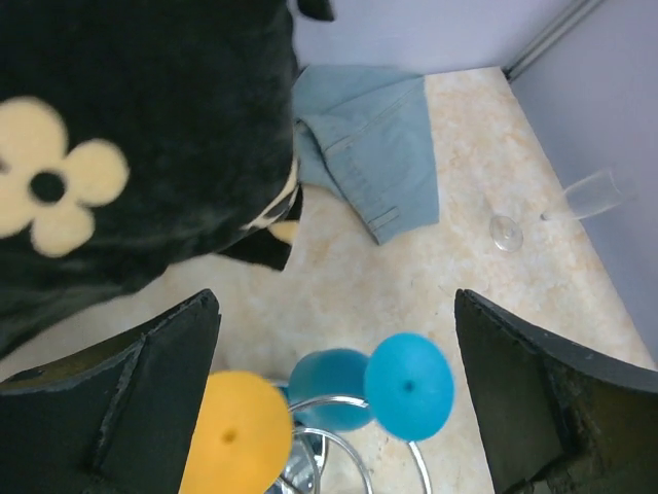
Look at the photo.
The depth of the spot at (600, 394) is 66 mm.
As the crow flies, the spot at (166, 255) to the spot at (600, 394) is 407 mm.
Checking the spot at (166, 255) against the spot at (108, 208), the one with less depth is the spot at (108, 208).
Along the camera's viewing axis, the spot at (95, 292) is 365 mm out.
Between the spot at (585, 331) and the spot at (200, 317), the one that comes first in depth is the spot at (200, 317).
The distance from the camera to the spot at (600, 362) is 80 mm.
